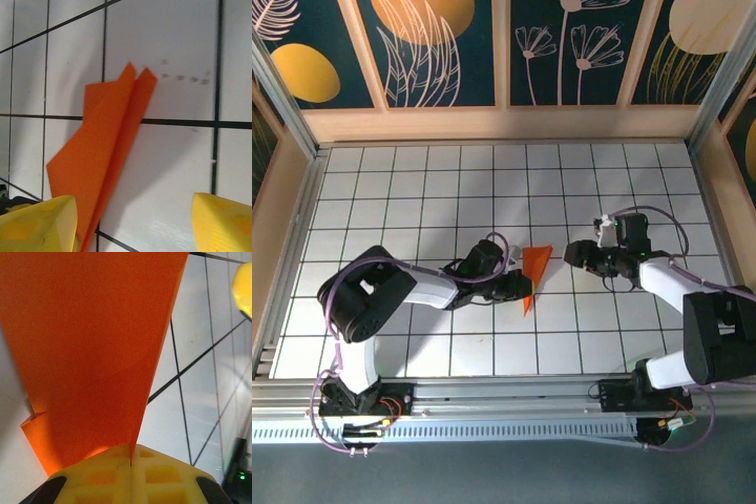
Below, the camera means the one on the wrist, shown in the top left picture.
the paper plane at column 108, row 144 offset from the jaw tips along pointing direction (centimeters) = 7.8
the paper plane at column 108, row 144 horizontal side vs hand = left
